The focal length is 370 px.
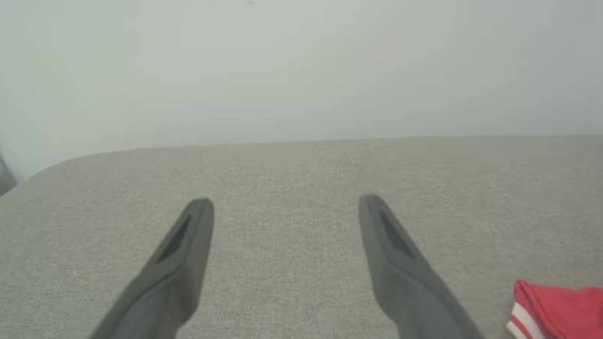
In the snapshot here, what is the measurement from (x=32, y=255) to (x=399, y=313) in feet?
1.135

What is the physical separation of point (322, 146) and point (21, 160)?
682 millimetres

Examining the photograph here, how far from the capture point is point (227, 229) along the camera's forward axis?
315 mm

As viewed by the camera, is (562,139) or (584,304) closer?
(584,304)

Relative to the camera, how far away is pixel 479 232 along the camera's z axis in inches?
11.39

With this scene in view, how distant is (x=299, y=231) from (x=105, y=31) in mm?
534

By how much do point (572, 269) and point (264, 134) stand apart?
0.530m

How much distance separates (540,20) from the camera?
1.872 feet

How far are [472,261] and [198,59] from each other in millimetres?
540

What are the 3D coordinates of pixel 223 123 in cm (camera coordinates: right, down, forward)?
(-14.4, -8.5, 68.9)

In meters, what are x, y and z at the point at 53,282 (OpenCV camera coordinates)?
(-0.190, 0.086, 0.276)

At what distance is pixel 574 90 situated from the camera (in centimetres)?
62.0

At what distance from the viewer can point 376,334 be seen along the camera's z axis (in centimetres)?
22.0

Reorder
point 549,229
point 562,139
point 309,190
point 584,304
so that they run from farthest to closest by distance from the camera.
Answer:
1. point 562,139
2. point 309,190
3. point 549,229
4. point 584,304

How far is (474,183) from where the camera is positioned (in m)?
0.356

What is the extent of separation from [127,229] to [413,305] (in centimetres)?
31.3

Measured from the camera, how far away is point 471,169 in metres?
0.382

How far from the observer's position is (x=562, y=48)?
1.930 ft

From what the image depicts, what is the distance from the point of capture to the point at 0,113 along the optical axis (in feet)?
2.332

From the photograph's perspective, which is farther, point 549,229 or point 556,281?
point 549,229

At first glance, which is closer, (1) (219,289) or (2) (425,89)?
(1) (219,289)

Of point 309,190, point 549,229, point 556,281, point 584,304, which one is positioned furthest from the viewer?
point 309,190

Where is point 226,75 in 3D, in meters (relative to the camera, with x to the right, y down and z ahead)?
(-0.129, -0.163, 0.644)
